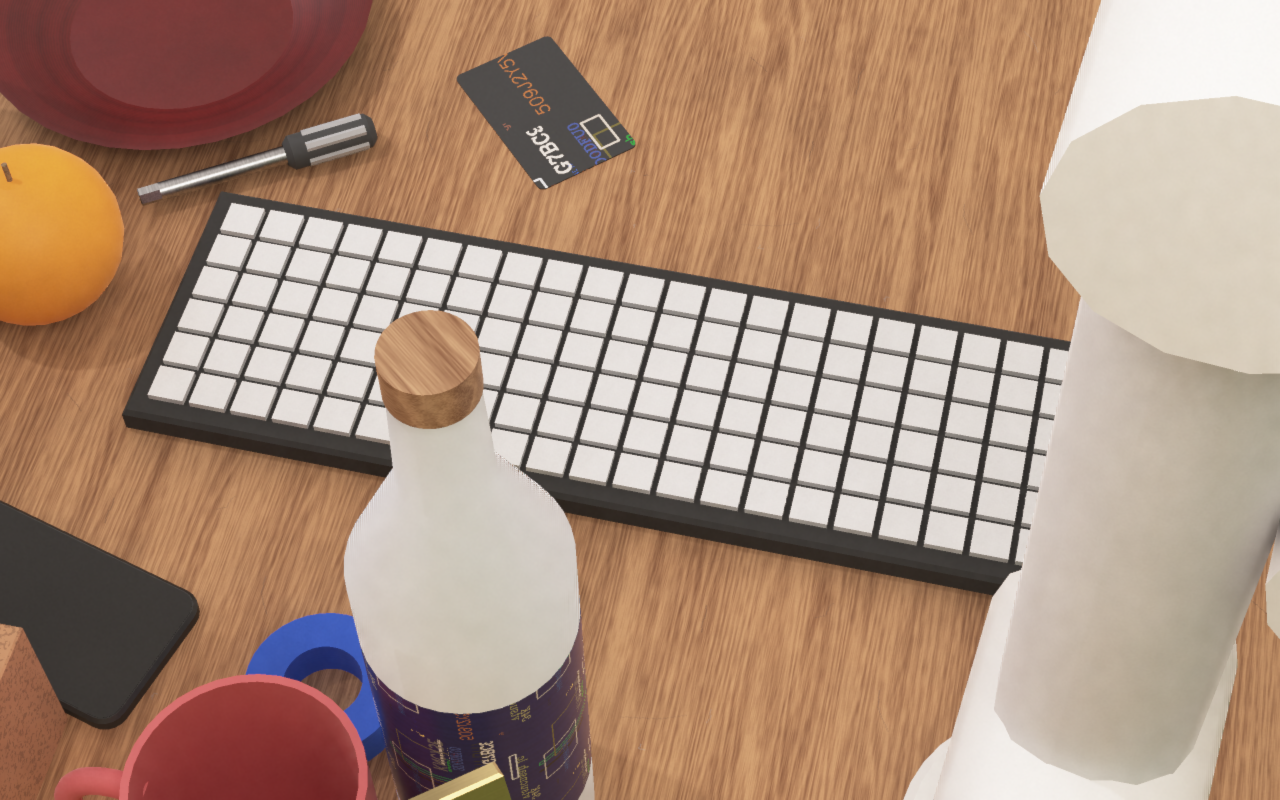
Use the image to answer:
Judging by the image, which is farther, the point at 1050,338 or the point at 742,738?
the point at 1050,338

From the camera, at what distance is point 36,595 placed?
0.934 m

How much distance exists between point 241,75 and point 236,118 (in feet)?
0.133

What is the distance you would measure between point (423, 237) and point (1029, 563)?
0.444m

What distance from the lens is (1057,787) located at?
71.2cm

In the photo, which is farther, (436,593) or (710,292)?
(710,292)

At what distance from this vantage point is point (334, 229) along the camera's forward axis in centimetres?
103.1

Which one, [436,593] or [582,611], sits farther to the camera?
[582,611]

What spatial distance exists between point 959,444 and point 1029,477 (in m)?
0.033

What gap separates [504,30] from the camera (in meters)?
1.125

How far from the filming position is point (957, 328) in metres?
0.997

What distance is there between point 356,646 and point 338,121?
0.934 ft

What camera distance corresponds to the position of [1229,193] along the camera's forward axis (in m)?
0.463

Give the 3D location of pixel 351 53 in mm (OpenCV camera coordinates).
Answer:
(-140, -168, 1087)

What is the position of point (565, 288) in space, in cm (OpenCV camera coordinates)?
(-3.4, -5.0, 101.0)

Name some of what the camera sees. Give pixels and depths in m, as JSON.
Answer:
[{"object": "screwdriver", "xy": [290, 153], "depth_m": 1.062}, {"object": "card", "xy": [545, 112], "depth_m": 1.092}]

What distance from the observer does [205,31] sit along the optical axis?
3.682 ft

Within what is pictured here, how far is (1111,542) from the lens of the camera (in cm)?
60.5
